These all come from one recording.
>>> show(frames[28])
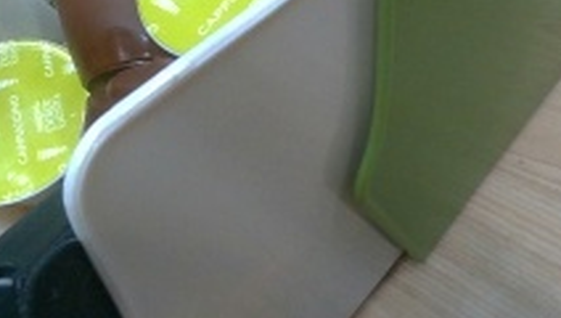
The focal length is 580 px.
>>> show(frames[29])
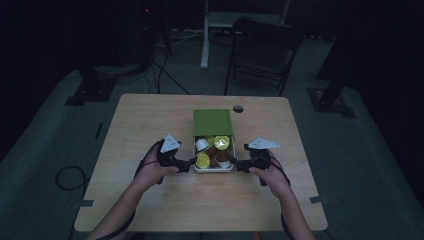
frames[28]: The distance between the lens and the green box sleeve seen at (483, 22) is 5.2 in.
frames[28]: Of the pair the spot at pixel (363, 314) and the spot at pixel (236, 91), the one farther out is the spot at pixel (363, 314).
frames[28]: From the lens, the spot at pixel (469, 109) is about 5.9 in away.
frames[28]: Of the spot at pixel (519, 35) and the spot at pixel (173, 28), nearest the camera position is the spot at pixel (173, 28).
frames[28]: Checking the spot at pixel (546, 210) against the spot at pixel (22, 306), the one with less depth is the spot at pixel (22, 306).
